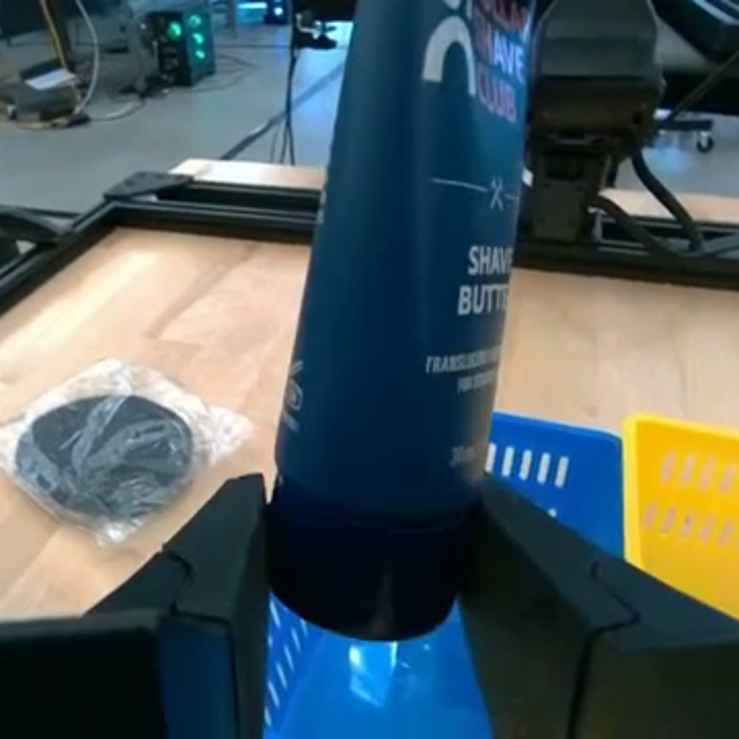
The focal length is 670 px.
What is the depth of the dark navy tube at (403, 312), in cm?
8.4
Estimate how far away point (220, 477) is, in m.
0.327
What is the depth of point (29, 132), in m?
3.793
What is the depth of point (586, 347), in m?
0.401
